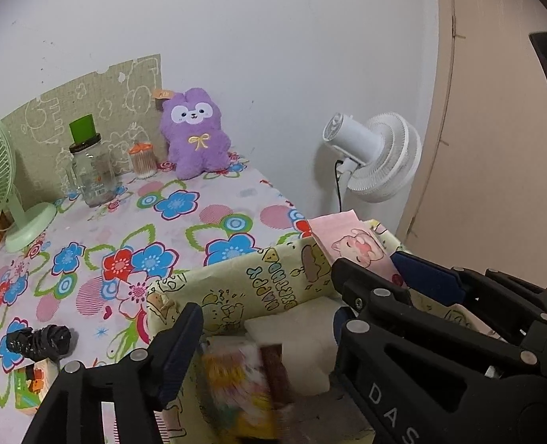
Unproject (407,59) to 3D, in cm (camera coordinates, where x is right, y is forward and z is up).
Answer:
(51.7, 68.6, 64.4)

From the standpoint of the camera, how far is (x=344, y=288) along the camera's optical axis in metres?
0.105

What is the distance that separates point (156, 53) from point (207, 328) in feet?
1.885

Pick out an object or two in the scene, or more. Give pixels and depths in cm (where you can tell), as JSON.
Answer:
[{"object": "box", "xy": [264, 276], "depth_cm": 17.5}, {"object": "table", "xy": [125, 236], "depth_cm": 33.3}, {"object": "green lid", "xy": [83, 129], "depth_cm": 33.3}, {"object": "purple plush toy", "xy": [195, 133], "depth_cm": 45.8}, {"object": "cotton swab holder", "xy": [143, 159], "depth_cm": 47.2}, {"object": "white foam block", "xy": [296, 344]}]

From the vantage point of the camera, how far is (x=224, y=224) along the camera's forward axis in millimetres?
356

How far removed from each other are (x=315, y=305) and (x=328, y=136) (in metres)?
0.534

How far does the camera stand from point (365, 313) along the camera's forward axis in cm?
7.7

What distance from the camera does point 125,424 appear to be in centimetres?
3.7

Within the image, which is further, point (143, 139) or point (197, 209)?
point (143, 139)

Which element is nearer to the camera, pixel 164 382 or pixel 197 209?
pixel 164 382

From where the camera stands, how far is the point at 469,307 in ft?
0.294

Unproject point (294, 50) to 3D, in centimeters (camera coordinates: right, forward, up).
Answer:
(6.0, 55.0, 47.6)

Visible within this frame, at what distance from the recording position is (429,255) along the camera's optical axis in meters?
1.056

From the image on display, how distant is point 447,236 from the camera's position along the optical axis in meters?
0.927

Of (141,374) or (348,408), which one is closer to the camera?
(141,374)

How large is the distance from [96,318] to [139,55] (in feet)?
1.767

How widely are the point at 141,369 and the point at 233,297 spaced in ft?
0.370

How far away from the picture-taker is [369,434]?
0.362 ft
